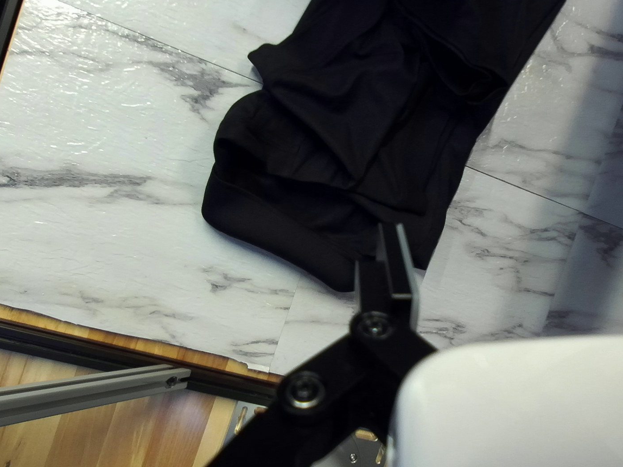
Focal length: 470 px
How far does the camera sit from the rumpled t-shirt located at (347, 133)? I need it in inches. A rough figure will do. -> approx. 18 in
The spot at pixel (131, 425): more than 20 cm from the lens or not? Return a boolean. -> true
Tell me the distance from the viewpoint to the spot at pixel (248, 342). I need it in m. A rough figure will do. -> approx. 0.48 m
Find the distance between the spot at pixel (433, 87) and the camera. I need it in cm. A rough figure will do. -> approx. 47 cm
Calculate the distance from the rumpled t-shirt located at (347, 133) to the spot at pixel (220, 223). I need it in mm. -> approx. 148 mm
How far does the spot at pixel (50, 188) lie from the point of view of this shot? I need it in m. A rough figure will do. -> approx. 0.43 m
